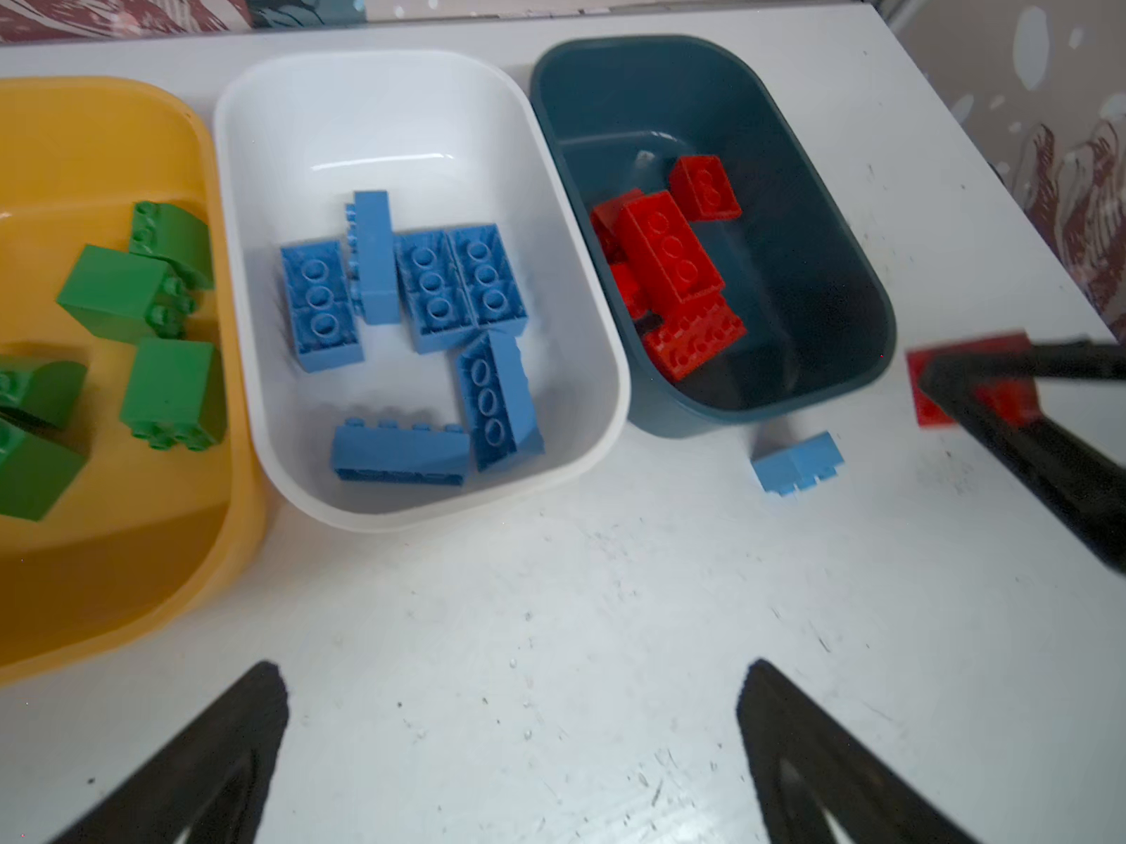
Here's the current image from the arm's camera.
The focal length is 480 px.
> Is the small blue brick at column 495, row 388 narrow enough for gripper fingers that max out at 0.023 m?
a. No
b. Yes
a
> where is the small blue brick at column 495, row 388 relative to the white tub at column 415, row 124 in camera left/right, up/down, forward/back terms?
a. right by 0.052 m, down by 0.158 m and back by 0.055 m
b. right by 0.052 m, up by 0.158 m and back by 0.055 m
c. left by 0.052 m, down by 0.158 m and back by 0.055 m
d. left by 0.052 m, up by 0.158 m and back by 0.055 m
a
